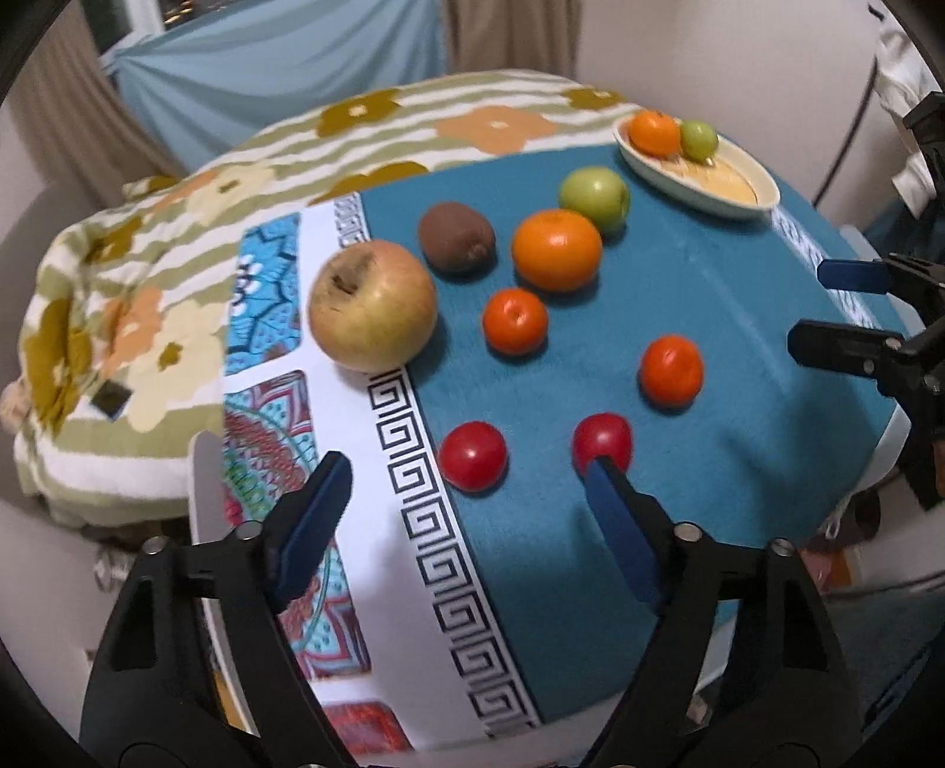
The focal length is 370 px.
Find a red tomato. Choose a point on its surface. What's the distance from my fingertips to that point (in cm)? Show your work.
Where the fingertips would meet: pixel (469, 456), depth ≈ 13.1 cm
Red tomato: pixel (473, 454), depth ≈ 15.8 cm
Forward = object depth - fingertip depth = 15.8 - 13.1 = 2.7 cm
Right of the fingertips ≈ 0.2 cm
Down from the fingertips ≈ 0.7 cm
Distance = √(forward² + right² + down²) = √(2.7² + 0.2² + 0.7²) = 2.8 cm
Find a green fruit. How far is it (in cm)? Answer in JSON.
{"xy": [595, 193], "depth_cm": 22.6}
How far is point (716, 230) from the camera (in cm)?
26.5
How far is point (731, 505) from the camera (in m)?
0.151
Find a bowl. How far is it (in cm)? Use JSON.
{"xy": [730, 153], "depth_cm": 31.2}
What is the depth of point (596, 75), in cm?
103.7
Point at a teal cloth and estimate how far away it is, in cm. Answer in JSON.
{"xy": [775, 438], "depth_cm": 16.6}
